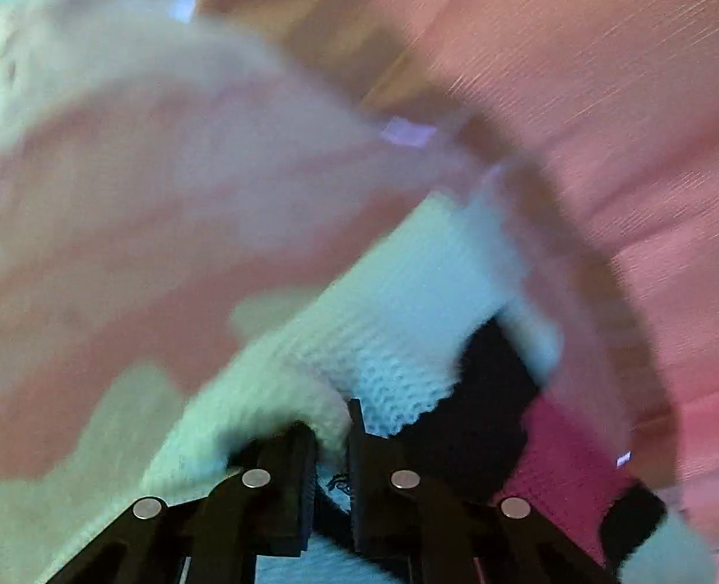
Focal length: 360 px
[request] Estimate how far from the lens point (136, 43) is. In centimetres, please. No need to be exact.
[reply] roughly 17 centimetres
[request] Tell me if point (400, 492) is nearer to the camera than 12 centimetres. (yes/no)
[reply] yes
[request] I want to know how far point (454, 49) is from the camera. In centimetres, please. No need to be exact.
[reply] roughly 22 centimetres
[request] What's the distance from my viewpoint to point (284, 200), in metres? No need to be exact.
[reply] roughly 0.18 metres
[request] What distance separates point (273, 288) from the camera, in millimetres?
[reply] roughly 155 millimetres
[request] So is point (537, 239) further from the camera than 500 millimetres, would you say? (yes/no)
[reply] no
